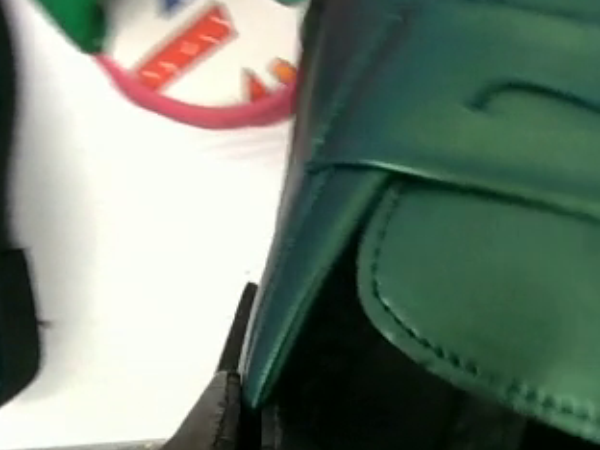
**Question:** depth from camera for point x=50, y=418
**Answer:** Somewhere near 38.4 centimeters.

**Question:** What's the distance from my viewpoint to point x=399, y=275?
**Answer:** It's 10.6 centimeters away.

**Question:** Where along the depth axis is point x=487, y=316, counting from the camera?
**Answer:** It's about 10.2 centimeters away.

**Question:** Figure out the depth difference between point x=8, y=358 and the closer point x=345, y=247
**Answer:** Approximately 23.8 centimeters.

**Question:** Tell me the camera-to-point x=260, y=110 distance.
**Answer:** 26.2 centimeters, roughly.

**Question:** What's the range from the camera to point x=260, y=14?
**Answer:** 25.0 centimeters, roughly.

